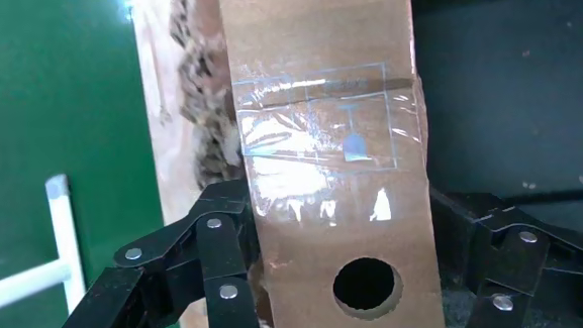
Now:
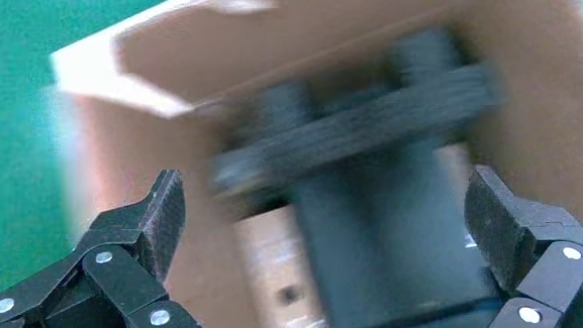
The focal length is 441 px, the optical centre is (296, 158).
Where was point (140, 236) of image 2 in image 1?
on the gripper
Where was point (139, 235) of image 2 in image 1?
on the gripper
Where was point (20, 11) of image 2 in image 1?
out of view
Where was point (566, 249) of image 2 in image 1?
on the gripper
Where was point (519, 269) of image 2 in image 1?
on the gripper
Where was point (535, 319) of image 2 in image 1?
on the gripper
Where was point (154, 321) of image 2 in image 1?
on the gripper
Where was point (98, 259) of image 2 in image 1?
on the gripper
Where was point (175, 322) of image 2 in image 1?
on the gripper
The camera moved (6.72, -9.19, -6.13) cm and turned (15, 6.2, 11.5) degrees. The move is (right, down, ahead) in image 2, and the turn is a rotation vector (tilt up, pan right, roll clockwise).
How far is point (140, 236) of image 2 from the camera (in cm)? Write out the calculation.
Match in image 1: it moves with the camera, so can't triangulate
Estimated depth ≈ 11.6 cm
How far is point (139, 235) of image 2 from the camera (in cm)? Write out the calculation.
Match in image 1: it moves with the camera, so can't triangulate
Estimated depth ≈ 11.5 cm
